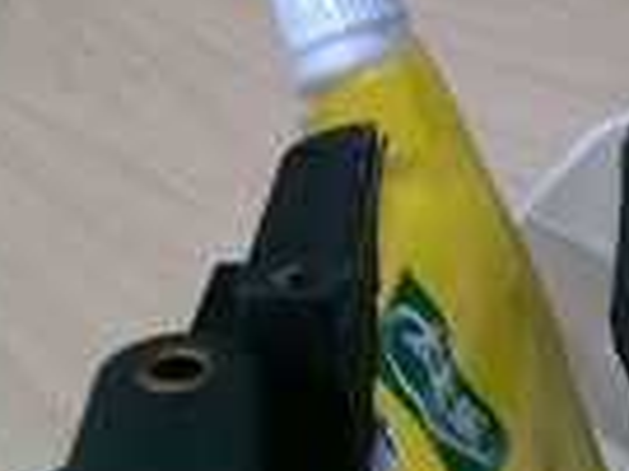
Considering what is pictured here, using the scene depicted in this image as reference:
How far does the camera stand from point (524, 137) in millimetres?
376

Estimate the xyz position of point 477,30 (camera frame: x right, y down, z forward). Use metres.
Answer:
(0.069, -0.086, 0.417)

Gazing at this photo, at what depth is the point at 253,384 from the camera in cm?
6.9

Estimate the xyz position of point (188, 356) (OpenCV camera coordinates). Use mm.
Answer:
(-8, 8, 72)

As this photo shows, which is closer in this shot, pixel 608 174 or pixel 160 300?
pixel 608 174

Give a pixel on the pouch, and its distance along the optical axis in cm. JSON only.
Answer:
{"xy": [463, 431], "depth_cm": 11.7}

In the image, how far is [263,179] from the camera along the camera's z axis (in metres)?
0.404

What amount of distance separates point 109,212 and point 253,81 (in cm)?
8.3

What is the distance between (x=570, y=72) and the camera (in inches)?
15.31

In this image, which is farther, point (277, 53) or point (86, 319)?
point (277, 53)

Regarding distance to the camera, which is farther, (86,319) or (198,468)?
(86,319)

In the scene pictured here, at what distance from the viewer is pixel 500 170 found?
14.58 inches

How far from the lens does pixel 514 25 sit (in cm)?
41.3

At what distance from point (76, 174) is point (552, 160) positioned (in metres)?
0.201

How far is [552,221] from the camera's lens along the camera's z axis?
11.69 inches

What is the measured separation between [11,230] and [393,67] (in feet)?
1.030

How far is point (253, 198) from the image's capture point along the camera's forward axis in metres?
0.399
